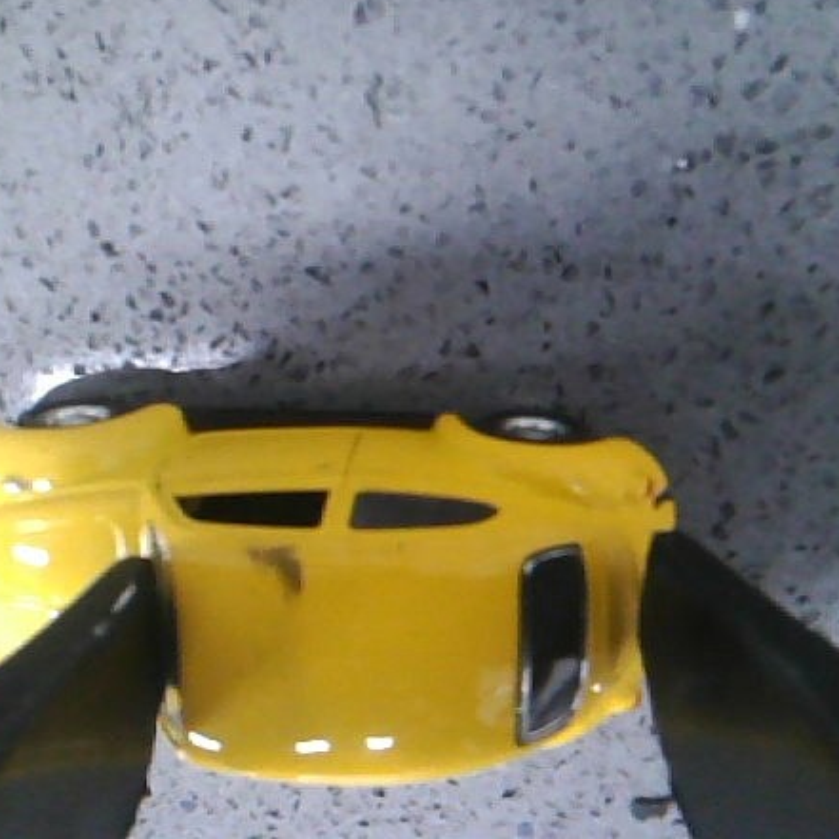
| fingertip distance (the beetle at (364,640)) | 10 mm. |
